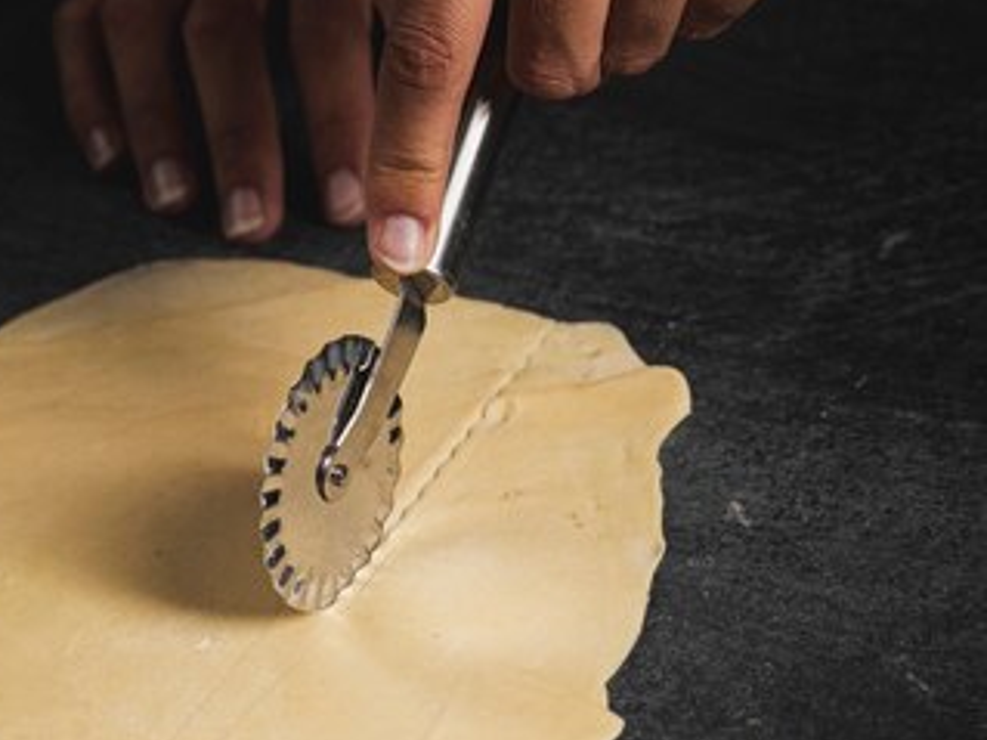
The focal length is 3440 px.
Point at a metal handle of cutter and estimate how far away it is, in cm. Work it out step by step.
Location: (428, 280)
Edges: (329, 496), (496, 38)
Apparent size = √((496 − 329)² + (496 − 38)²) = 487 px
Actual size ≈ 9.6 cm
Distance = focal length × actual size ÷ apparent size = 3440 × 9.6 ÷ 487 = 67.8 cm
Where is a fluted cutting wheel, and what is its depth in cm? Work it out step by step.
Location: (295, 493)
Edges: (307, 608), (351, 332)
Apparent size = √((351 − 307)² + (608 − 332)²) = 279 px
Actual size ≈ 5.6 cm
Distance = focal length × actual size ÷ apparent size = 3440 × 5.6 ÷ 279 = 69.0 cm
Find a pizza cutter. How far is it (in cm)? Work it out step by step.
Location: (366, 391)
Edges: (286, 596), (502, 69)
Apparent size = √((502 − 286)² + (596 − 69)²) = 570 px
Actual size ≈ 11.3 cm
Distance = focal length × actual size ÷ apparent size = 3440 × 11.3 ÷ 570 = 68.2 cm
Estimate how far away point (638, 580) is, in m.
0.72
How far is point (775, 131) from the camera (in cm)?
83.9
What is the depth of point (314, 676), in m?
0.69
